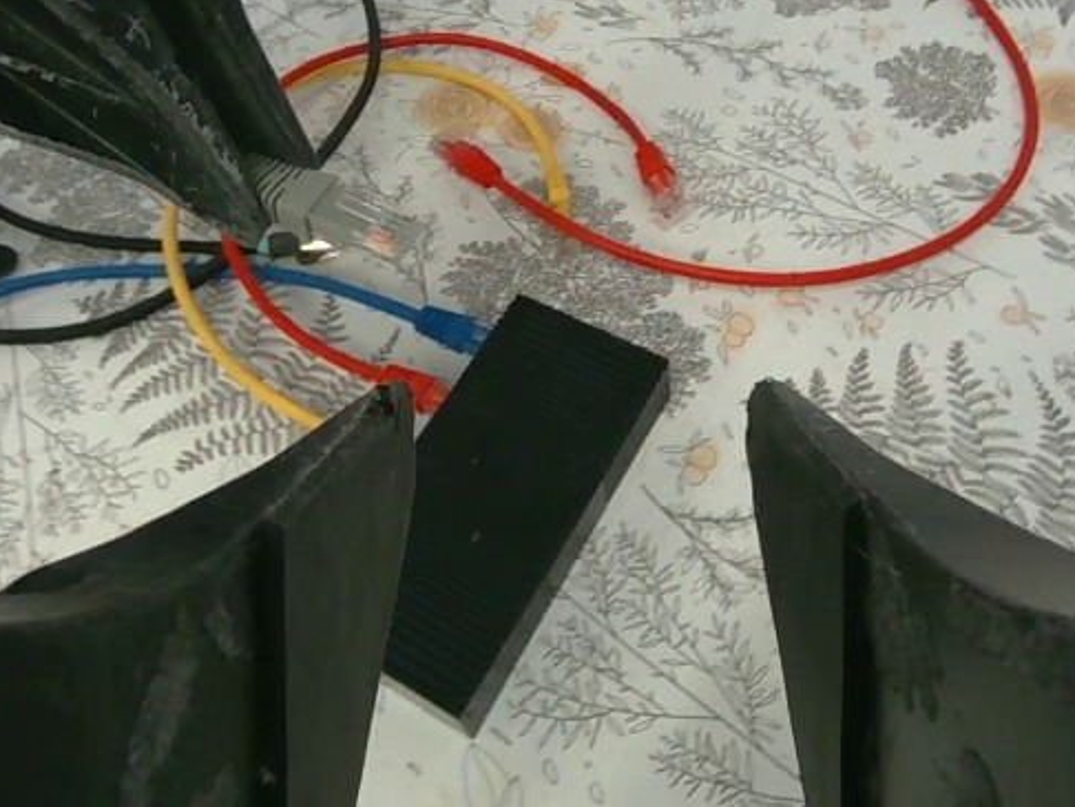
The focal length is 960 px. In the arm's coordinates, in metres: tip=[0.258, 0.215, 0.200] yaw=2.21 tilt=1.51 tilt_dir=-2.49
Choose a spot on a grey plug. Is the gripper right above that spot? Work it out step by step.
Grey plug: pixel (335, 219)
Spot straight below the gripper: (629, 701)
Offset right in the picture: about -0.054 m
Offset up in the picture: about 0.059 m
Picture right, in the arm's axes = (cos(yaw), sin(yaw)) = (cos(2.21), sin(2.21)) = (-0.597, 0.803)
Picture up, in the arm's axes = (-sin(yaw), cos(yaw)) = (-0.803, -0.597)
Move = offset right * picture right + offset up * picture up = -0.054 * (-0.597, 0.803) + 0.059 * (-0.803, -0.597) = (-0.015, -0.079) m
New position = tip + move = (0.258, 0.215) + (-0.015, -0.079) = (0.243, 0.136) m
Distance to move = sqrt((-0.015)^2 + (-0.079)^2) = 0.080 m
Lined up (within 0.02 m)? 0.080 >= 0.02, so no
